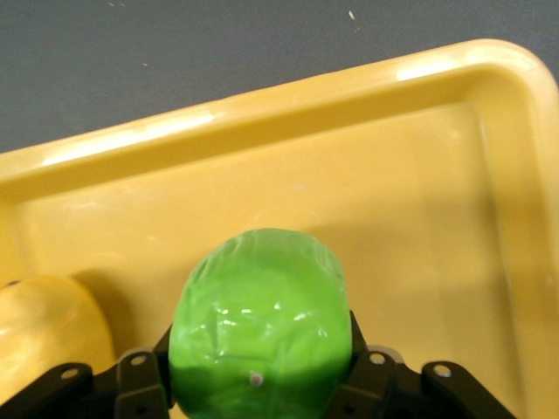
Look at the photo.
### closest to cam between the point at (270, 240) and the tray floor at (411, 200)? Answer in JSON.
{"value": "point at (270, 240)"}

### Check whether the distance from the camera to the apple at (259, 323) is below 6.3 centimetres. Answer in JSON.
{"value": false}

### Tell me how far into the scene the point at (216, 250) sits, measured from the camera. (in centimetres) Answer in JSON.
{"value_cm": 12.9}

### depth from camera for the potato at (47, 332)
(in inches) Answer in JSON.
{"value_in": 6.6}

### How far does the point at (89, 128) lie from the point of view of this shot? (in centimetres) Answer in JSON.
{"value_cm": 20.2}

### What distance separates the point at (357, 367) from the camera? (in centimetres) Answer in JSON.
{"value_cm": 10.8}

